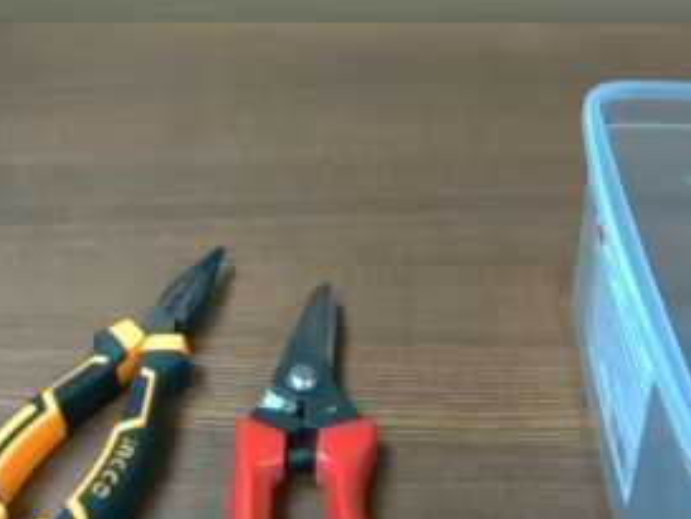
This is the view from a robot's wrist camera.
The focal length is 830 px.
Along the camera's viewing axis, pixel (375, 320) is 35.5 centimetres out.
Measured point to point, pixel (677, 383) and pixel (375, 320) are 17.2 centimetres apart.
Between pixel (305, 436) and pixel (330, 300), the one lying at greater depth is pixel (330, 300).
